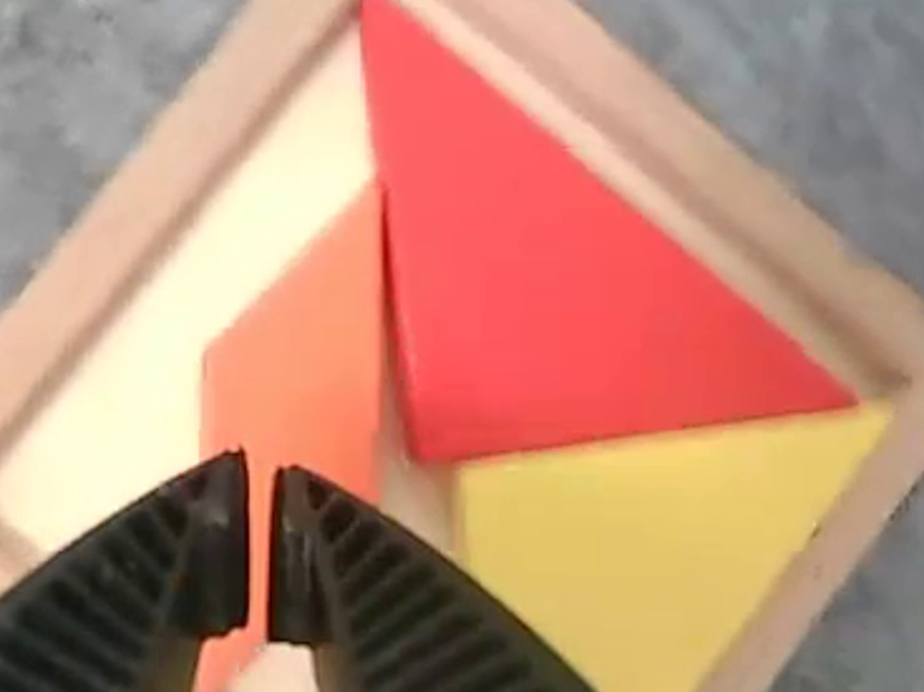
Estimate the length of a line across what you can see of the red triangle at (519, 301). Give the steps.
True span ~ 4.7 cm
Endpoints: (408, 433), (613, 192)
Apparent span = sqrt((613 - 408)**2 + (433 - 192)**2) = 316 px
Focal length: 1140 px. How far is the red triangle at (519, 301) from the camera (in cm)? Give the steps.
Depth = focal length * true span / apparent span = 1140 * 4.7 / 316 = 17.0 cm
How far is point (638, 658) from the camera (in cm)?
16.7
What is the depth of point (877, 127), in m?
0.181
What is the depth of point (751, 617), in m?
0.169
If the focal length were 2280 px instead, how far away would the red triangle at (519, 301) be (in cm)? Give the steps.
Depth = focal length * true span / apparent span = 2280 * 4.7 / 316 = 33.9 cm
